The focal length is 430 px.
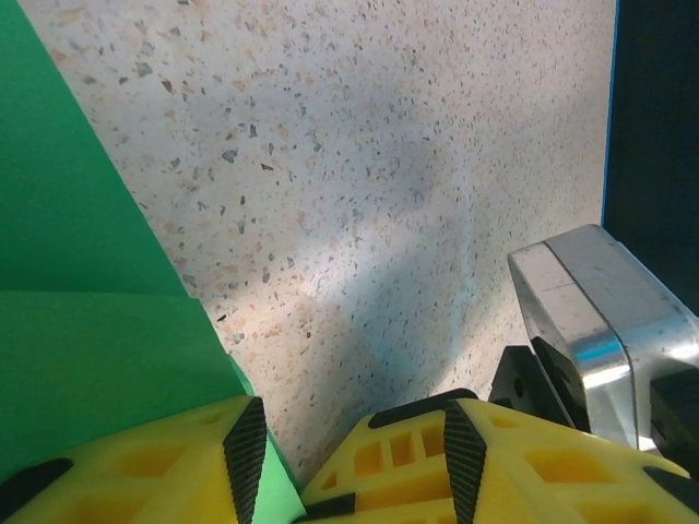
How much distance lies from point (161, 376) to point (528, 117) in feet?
0.862

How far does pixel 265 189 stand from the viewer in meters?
0.117

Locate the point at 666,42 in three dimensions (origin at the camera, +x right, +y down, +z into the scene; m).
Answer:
(0.349, -0.242, 0.464)

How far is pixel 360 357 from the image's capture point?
0.530ft

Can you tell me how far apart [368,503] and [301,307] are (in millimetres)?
63

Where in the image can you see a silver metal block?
(600, 328)

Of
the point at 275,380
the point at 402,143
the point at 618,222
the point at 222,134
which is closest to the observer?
the point at 222,134

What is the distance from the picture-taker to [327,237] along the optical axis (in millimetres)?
139

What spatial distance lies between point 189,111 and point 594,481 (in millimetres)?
105

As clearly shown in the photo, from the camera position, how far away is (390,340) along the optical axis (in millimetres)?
176

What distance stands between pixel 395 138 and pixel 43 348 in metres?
0.129

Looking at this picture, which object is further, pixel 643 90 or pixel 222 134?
pixel 643 90

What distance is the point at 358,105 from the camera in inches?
5.62

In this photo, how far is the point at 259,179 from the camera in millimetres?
115

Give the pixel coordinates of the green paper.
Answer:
(87, 273)

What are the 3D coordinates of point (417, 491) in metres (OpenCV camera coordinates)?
(0.020, 0.069, 0.126)

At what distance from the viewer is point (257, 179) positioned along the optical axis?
0.115 m

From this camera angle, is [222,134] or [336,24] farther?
[336,24]

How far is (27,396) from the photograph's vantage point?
7.0 cm
